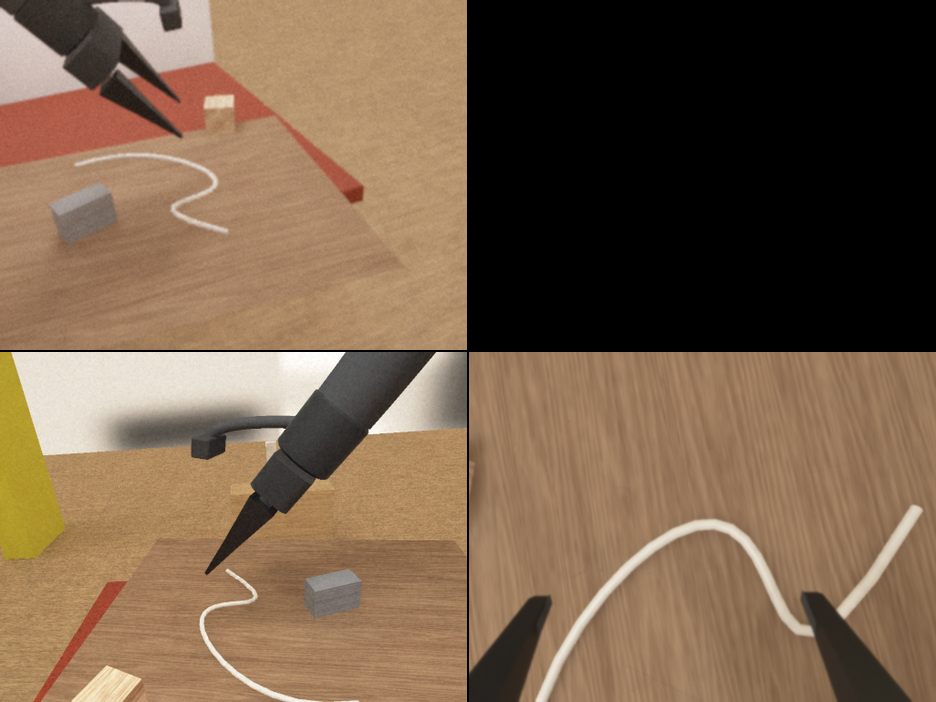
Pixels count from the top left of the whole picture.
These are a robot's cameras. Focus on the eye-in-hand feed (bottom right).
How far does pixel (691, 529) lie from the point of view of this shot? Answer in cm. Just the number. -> 24.3
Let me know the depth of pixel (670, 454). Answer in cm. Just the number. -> 25.7
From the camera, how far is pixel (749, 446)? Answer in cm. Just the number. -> 25.4
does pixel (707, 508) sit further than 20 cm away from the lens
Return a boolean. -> True
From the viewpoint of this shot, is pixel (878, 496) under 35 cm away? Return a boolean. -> True
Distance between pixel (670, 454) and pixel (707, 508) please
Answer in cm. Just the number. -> 4.4
